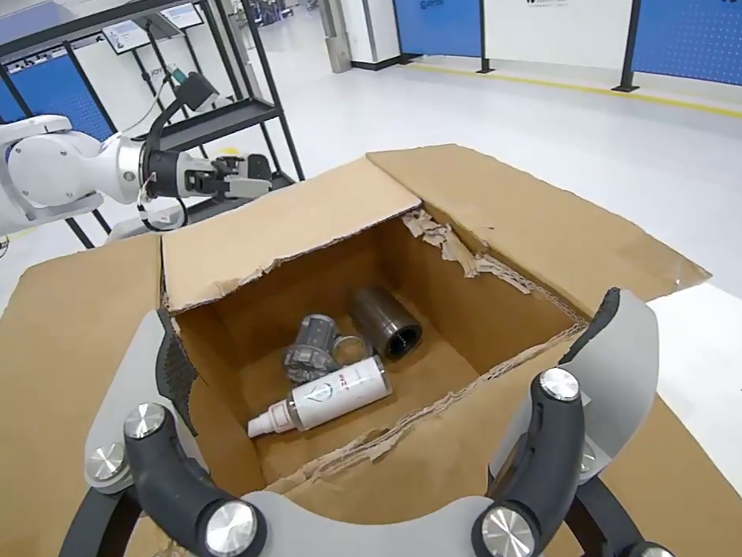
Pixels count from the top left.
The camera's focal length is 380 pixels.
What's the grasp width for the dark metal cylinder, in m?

Probably around 0.051 m.

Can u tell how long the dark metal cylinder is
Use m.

I'd say 0.087 m.

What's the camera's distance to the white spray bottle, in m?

Depth: 0.339 m.

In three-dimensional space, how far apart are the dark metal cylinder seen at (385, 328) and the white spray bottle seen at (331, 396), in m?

Roughly 0.081 m in a straight line.

